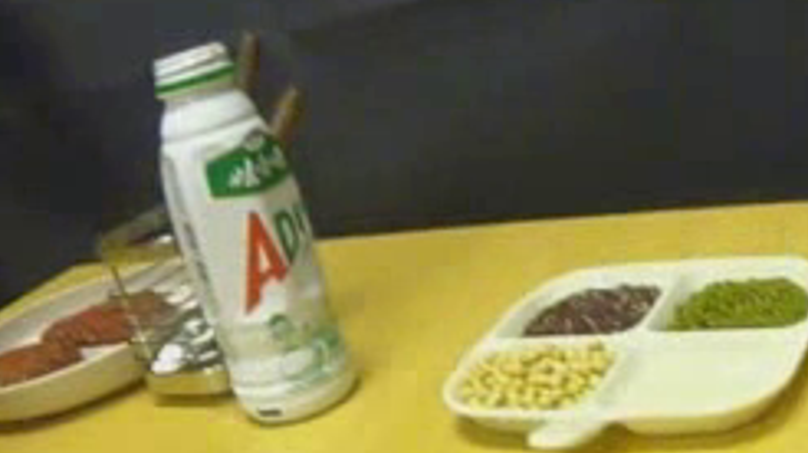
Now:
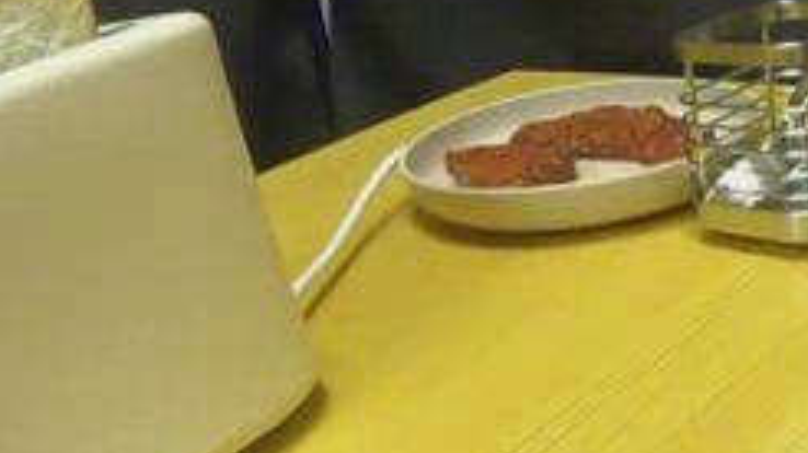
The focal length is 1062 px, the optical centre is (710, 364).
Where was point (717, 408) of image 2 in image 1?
out of view
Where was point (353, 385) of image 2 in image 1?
out of view
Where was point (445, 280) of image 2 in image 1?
out of view
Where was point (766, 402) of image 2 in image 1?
out of view
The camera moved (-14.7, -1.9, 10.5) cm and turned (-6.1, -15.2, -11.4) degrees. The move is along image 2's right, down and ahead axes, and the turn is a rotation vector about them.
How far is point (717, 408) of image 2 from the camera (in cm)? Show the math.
In image 1: out of view, so can't triangulate
Depth ≈ 34.5 cm
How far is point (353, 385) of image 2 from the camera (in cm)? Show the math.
In image 1: out of view, so can't triangulate
Depth ≈ 38.4 cm
